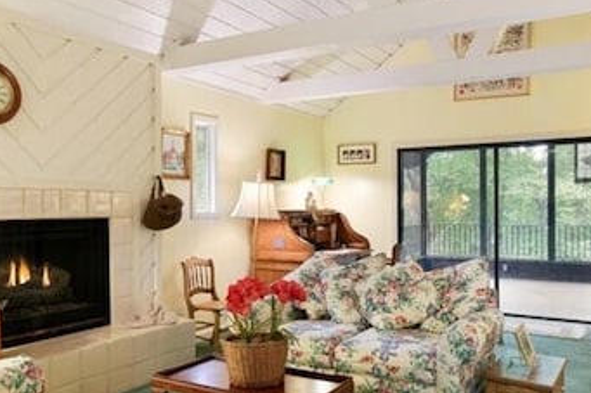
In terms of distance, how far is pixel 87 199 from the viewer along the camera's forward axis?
4178mm

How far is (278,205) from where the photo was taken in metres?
6.61

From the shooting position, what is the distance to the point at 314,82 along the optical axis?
5.68m

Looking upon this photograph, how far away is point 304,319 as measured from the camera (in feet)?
12.9

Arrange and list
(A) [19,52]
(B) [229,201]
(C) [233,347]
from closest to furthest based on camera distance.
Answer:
(C) [233,347], (A) [19,52], (B) [229,201]

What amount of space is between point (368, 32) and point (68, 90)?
86.1 inches

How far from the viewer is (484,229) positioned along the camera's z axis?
6276mm

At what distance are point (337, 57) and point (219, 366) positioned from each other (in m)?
4.24

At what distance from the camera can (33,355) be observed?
11.3ft

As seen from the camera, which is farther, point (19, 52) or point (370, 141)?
point (370, 141)

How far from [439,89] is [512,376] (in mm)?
4242

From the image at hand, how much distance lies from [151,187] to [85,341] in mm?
1446

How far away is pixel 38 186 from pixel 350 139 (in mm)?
4198

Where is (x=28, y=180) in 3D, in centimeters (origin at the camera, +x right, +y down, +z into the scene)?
(-180, -10, 380)

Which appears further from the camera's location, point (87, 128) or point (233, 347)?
point (87, 128)

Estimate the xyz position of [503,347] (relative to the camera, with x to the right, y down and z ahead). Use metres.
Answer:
(1.70, 1.23, 4.27)

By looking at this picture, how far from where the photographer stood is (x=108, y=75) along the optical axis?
4.35 metres

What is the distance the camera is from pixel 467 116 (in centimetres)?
635

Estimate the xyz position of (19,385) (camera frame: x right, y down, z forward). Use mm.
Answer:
(-1049, 725, 2110)

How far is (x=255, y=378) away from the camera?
256 cm

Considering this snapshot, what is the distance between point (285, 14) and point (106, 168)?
2.10 meters

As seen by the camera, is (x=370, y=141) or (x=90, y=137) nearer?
(x=90, y=137)

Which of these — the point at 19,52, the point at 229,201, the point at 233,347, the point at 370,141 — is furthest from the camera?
the point at 370,141
